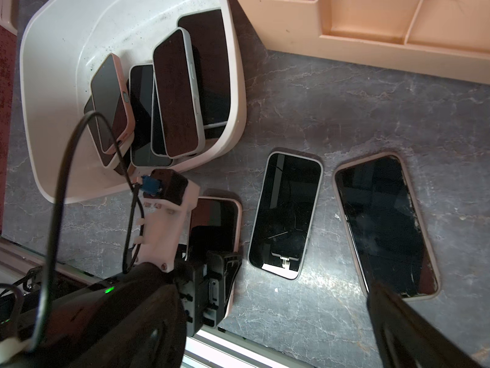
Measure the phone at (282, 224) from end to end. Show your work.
Real span ≈ 15.2 cm
Endpoints: (272, 272), (297, 155)
Span in the image = √((297 - 272)² + (272 - 155)²) = 120 px
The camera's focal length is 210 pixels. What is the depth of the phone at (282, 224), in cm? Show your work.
Distance from the camera = focal length × real span / span in the image = 210 × 15.2 / 120 = 26.6 cm
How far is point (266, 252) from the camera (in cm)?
28.2
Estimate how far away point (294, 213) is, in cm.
26.9
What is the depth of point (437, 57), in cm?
19.4
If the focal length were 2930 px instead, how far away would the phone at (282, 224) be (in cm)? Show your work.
Distance from the camera = focal length × real span / span in the image = 2930 × 15.2 / 120 = 371.1 cm
